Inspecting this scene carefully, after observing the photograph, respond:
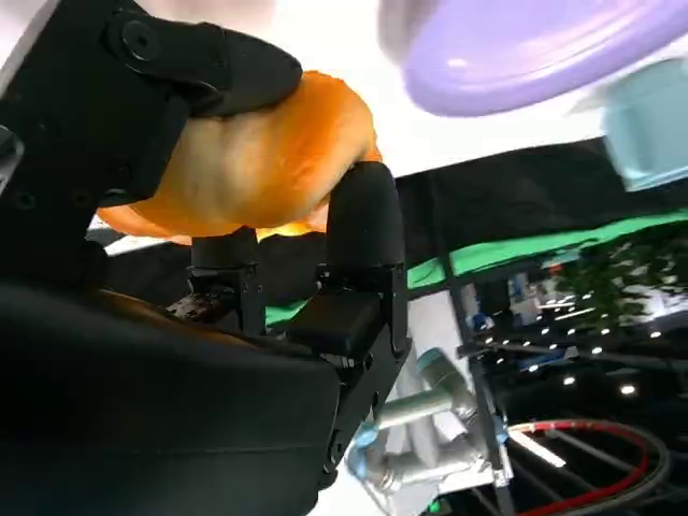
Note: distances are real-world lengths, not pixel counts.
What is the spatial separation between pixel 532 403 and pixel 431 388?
465.4 centimetres

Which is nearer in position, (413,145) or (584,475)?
(413,145)

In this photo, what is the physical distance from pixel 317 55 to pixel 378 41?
0.113 feet

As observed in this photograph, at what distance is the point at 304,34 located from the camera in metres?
0.210

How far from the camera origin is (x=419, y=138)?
387 millimetres

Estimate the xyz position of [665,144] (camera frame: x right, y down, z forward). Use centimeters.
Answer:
(26.7, -9.8, 34.7)

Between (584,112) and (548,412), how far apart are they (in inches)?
223.16

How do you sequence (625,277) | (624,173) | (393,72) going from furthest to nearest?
1. (625,277)
2. (624,173)
3. (393,72)

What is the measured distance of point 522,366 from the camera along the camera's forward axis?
539.1cm

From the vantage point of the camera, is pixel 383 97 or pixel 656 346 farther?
pixel 656 346

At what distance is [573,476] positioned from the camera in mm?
4450

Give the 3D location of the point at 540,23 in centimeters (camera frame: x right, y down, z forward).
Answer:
(11.6, -14.2, 24.8)

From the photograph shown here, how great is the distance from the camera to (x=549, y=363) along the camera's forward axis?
5.194 metres

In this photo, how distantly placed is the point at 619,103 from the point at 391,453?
1670mm

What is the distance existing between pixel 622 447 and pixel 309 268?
17.131ft

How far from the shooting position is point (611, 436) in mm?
4622

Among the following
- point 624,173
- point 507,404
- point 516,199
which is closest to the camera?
point 624,173

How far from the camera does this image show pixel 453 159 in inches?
18.95

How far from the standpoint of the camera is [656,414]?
443.7 cm

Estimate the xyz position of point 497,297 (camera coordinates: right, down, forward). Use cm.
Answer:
(128.5, 29.7, 354.1)

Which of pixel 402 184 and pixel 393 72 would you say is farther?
pixel 402 184

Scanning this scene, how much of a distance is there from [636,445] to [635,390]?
59.5 centimetres

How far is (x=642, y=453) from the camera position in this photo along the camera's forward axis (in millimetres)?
4265
